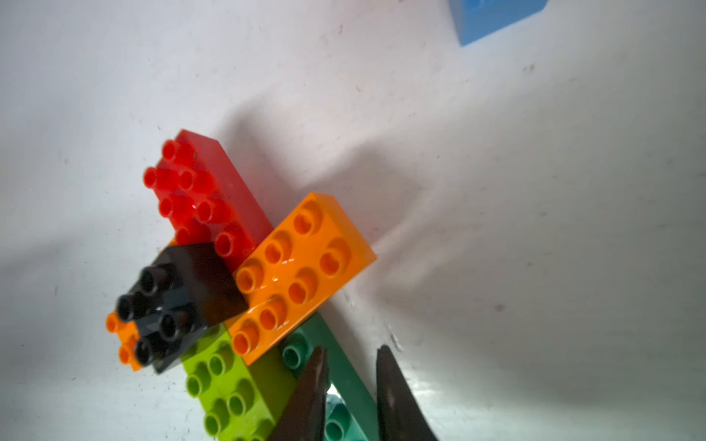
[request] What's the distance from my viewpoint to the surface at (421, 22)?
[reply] 11.4 centimeters.
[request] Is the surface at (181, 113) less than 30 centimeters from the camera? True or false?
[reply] True.
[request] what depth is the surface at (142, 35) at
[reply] 17.9 centimeters.
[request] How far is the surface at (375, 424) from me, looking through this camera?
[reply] 11.2 centimeters.
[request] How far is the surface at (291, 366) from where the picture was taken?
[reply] 10.8 centimeters.
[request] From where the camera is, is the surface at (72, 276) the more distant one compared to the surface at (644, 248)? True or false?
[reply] True.
